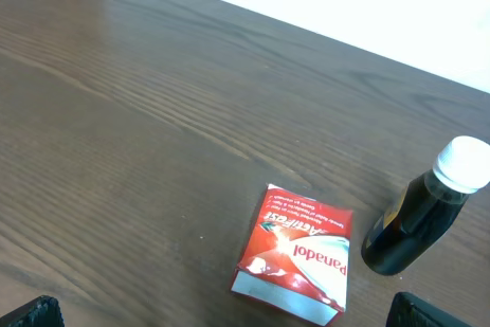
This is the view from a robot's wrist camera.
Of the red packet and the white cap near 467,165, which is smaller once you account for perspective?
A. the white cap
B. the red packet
A
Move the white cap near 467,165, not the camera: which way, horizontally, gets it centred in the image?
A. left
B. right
A
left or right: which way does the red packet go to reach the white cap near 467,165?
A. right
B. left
A
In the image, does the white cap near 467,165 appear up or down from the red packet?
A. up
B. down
A
